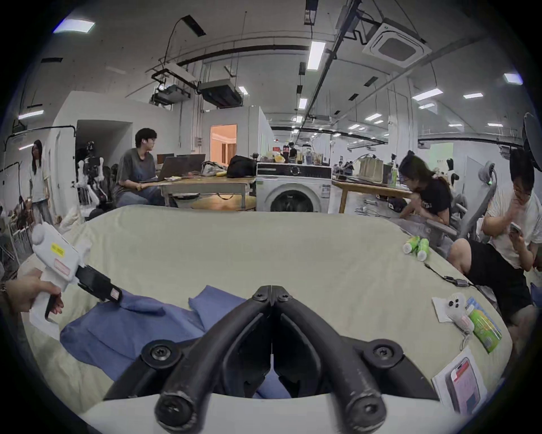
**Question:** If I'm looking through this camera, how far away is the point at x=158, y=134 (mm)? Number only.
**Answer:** 4064

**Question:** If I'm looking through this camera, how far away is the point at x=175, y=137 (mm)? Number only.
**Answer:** 4840

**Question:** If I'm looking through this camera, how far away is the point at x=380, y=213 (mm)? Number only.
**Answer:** 3022

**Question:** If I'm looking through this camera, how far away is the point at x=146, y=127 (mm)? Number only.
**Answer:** 3492

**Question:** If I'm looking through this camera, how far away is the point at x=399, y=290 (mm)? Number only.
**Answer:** 300

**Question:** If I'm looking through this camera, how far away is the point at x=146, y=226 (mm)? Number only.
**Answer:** 631

